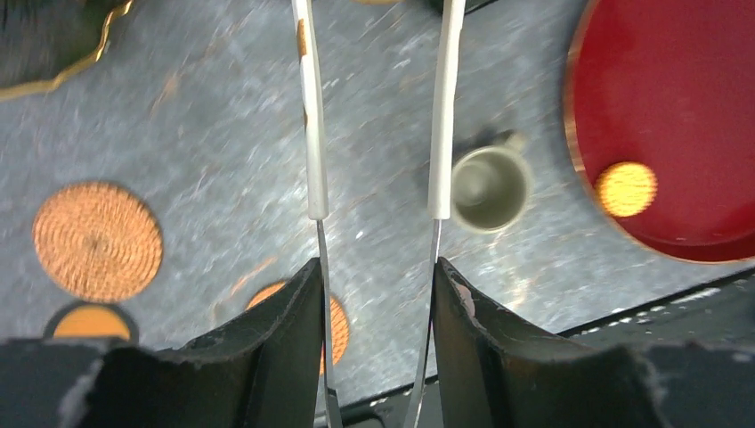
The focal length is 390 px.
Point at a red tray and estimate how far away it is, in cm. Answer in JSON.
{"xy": [659, 97], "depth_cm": 33.3}
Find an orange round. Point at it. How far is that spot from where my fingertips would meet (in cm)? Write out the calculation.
Where the fingertips would meet: pixel (378, 263), depth: about 14.9 cm
Orange round: pixel (95, 231), depth: about 33.0 cm
Forward = object depth - fingertip depth = 33.0 - 14.9 = 18.1 cm
Right of the fingertips: about -24.7 cm
Down from the fingertips: about -0.5 cm
Distance = sqrt(forward^2 + right^2 + down^2) = sqrt(18.1^2 + (-24.7)^2 + (-0.5)^2) = 30.6 cm
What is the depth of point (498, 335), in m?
0.075
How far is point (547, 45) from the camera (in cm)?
32.1
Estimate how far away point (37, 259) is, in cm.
33.8
